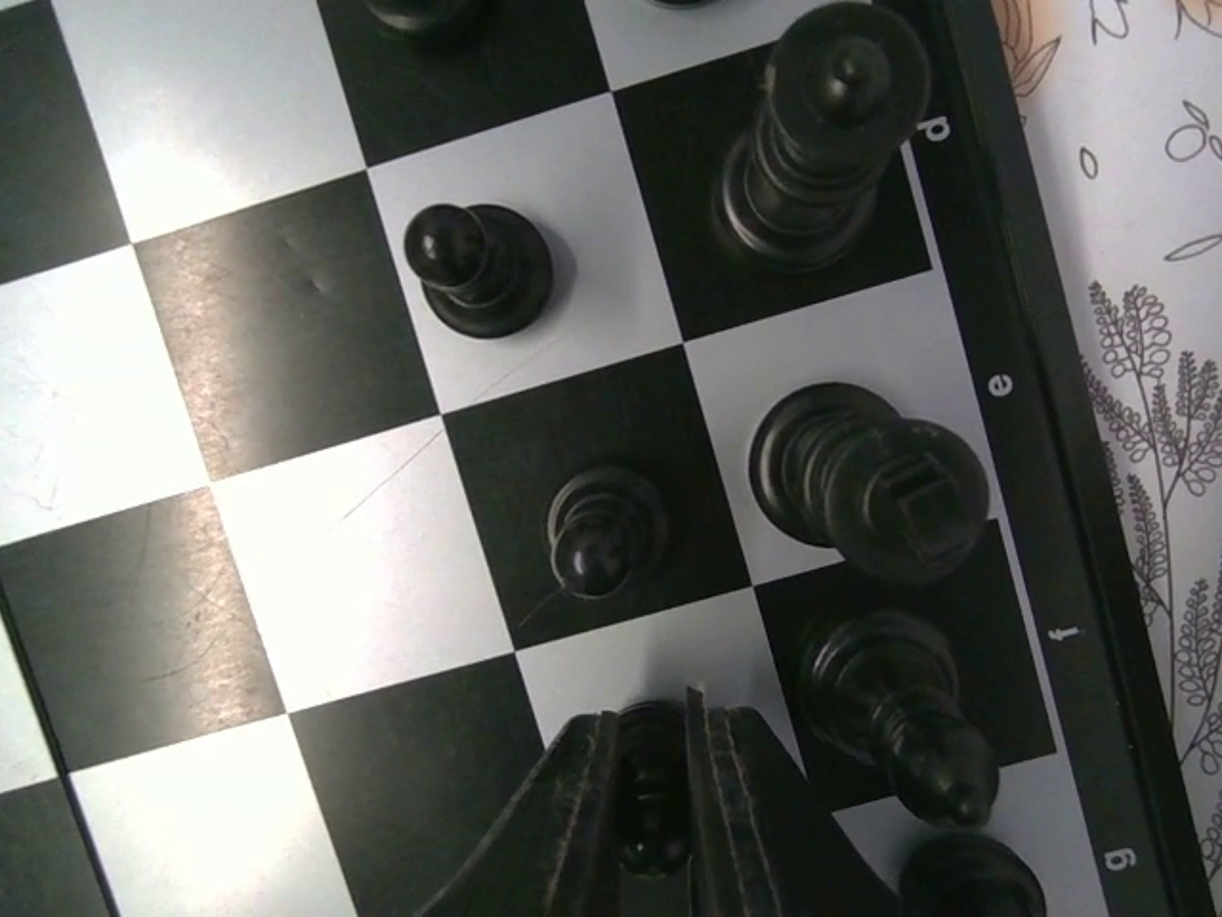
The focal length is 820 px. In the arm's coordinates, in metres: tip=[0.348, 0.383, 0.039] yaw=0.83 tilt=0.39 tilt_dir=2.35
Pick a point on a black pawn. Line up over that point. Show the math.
Black pawn: at (472, 247)
Going straight down, the gripper lands at: (669, 757)
Error right in the image ≈ -0.019 m
Error up in the image ≈ 0.056 m
Image right, in the arm's axes = (cos(yaw), sin(yaw)) = (cos(0.83), sin(0.83)) = (0.675, 0.738)
Image up, in the arm's axes = (-sin(yaw), cos(yaw)) = (-0.738, 0.675)
Move = error right × image right + error up × image up = -0.019 × (0.675, 0.738) + 0.056 × (-0.738, 0.675) = (-0.054, 0.024) m
Goal = tip + move = (0.348, 0.383) + (-0.054, 0.024) = (0.294, 0.407) m
Length of the move = √((-0.054)² + 0.024²) = 0.059 m
Already lined up (within 0.02 m)? 0.059 ≥ 0.02, so no
